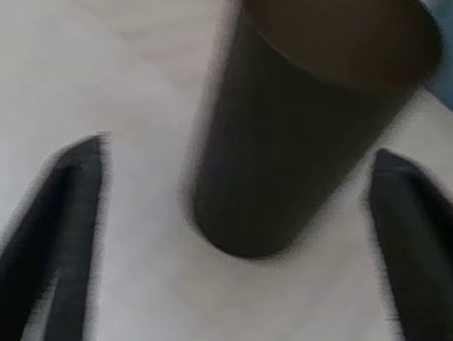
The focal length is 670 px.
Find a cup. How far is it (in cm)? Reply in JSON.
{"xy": [297, 105], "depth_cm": 23.0}
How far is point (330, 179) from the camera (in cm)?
25.8
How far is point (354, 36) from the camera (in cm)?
27.8
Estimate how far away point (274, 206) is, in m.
0.274
